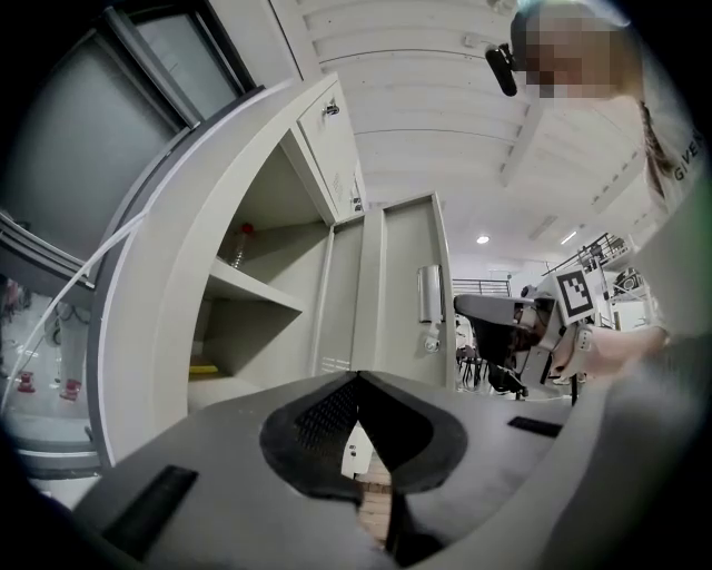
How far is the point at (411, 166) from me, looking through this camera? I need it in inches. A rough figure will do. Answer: 64
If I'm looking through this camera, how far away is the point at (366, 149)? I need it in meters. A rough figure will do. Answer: 1.51
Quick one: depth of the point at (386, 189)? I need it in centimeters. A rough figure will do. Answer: 174
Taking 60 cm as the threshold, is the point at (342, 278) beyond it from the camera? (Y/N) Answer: N.
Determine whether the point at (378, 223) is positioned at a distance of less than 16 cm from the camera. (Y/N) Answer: N.
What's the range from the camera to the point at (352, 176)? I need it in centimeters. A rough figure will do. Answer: 55
